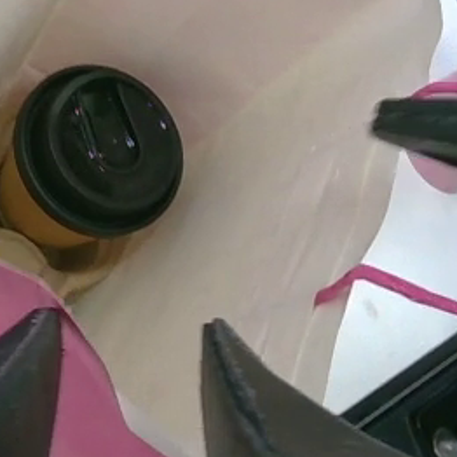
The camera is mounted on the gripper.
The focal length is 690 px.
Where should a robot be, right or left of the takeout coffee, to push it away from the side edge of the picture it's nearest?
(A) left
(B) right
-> A
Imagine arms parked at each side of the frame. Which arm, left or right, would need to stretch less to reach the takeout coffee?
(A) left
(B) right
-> A
